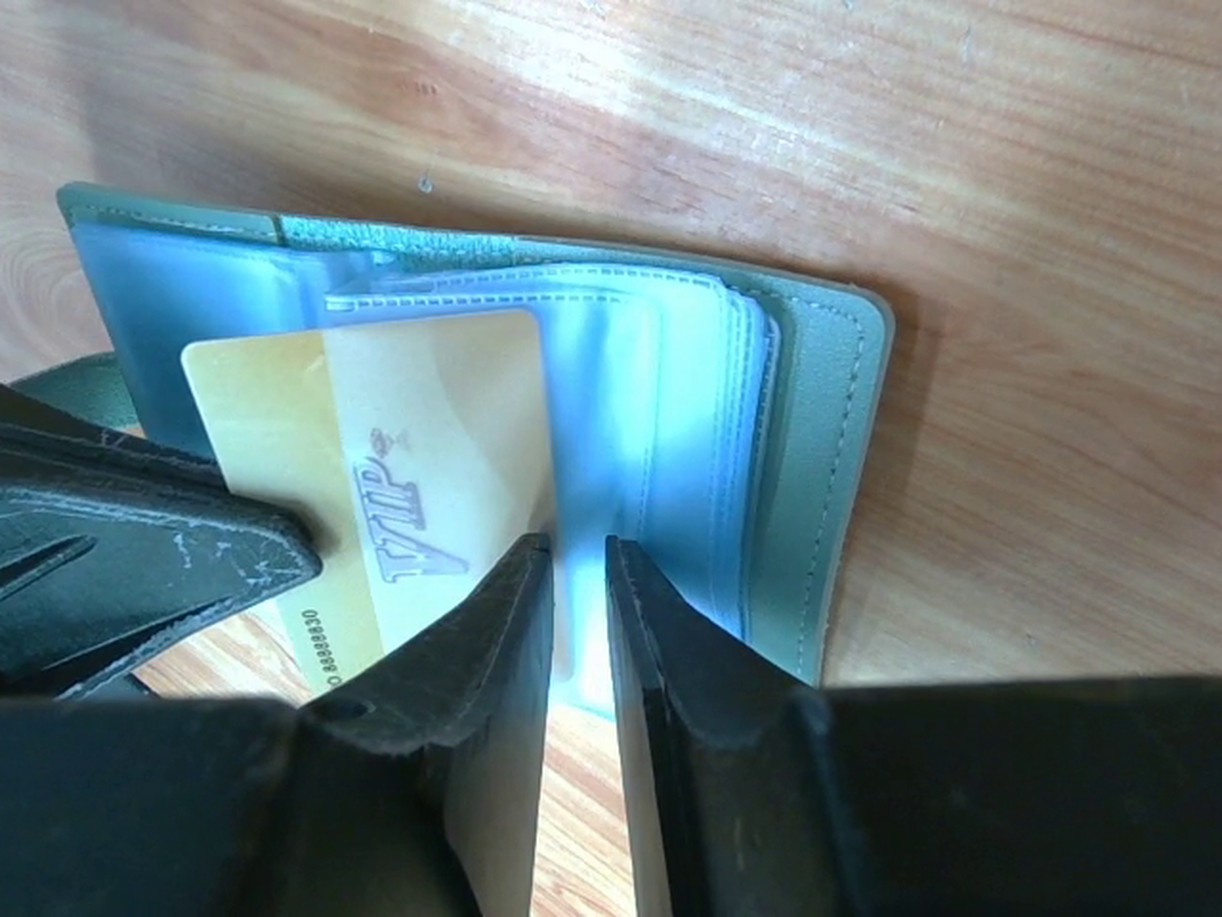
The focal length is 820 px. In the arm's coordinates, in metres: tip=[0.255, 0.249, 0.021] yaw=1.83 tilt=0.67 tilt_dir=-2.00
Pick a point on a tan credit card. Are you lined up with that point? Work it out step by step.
Tan credit card: pixel (377, 421)
Going straight down, the gripper lands at: (560, 551)
Offset right in the image ~ -0.024 m
Offset up in the image ~ 0.027 m
Image right, in the arm's axes = (cos(yaw), sin(yaw)) = (cos(1.83), sin(1.83)) = (-0.256, 0.967)
Image up, in the arm's axes = (-sin(yaw), cos(yaw)) = (-0.967, -0.256)
Move = offset right * image right + offset up * image up = -0.024 * (-0.256, 0.967) + 0.027 * (-0.967, -0.256) = (-0.020, -0.030) m
Goal = tip + move = (0.255, 0.249) + (-0.020, -0.030) = (0.235, 0.219) m
Distance to move = sqrt((-0.020)**2 + (-0.030)**2) = 0.036 m
Lined up (within 0.02 m)? 0.036 >= 0.02, so no
